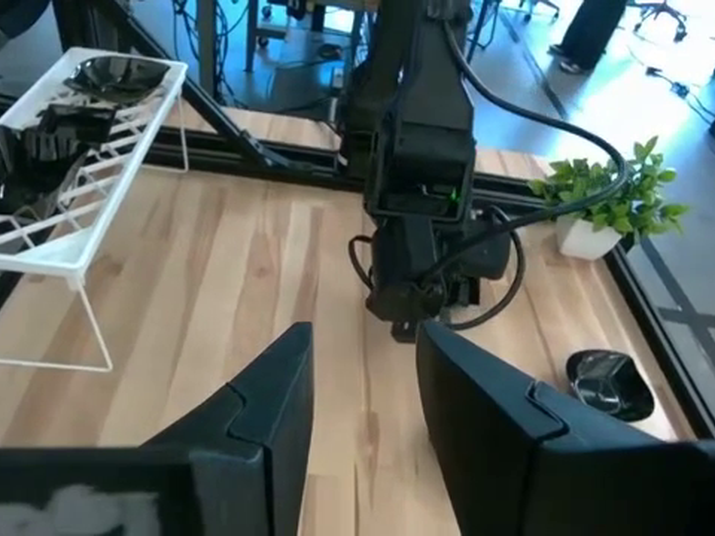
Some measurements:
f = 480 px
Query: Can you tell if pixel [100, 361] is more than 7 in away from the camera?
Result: Yes
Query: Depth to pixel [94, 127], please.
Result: 43.8 cm
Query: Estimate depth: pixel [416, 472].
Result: 43.4 cm
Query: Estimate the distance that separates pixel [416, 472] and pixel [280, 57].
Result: 270.4 cm
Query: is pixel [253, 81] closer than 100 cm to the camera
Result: No
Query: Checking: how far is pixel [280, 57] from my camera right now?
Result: 271.0 cm
